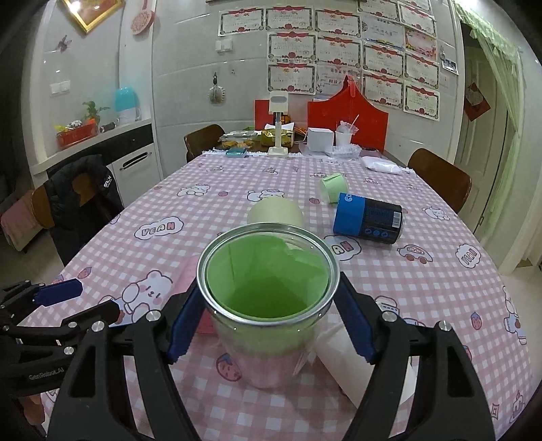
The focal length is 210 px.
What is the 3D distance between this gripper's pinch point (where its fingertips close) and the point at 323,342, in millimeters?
70

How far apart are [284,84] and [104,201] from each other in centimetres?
115.6

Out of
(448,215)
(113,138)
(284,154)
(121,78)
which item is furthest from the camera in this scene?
(121,78)

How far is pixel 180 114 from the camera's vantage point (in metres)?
1.197

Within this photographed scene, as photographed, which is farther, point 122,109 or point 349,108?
point 122,109

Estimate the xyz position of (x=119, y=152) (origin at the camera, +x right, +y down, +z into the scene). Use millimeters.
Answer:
(-931, -423, 991)

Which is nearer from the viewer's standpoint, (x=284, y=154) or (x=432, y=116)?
(x=284, y=154)

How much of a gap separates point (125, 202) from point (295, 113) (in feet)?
3.930

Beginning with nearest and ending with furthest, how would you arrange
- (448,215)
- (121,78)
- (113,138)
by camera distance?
(448,215), (113,138), (121,78)

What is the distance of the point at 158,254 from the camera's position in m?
0.292

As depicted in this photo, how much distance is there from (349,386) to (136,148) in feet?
5.031

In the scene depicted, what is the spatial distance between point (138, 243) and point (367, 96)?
4.207 ft

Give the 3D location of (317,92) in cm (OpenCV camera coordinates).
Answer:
(27.1, -73.5, 101.8)

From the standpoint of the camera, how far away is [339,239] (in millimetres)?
329

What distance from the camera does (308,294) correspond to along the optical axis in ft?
0.386

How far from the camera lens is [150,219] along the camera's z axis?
37.5cm

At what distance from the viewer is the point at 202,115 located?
1190mm

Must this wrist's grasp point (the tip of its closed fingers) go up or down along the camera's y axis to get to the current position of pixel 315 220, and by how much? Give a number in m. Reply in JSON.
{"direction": "up", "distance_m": 0.037}

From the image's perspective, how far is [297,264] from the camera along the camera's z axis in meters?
0.121

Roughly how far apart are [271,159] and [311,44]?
0.846m

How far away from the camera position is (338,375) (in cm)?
12.7

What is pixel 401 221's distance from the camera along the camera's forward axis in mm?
276

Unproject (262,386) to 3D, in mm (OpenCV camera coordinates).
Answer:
(-7, 141, 138)

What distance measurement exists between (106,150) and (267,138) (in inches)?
37.07

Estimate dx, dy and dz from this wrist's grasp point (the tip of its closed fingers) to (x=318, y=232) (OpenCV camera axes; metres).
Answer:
(0.080, -0.018, 0.218)

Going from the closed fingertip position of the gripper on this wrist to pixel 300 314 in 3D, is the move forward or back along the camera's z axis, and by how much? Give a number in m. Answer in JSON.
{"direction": "back", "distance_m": 0.052}
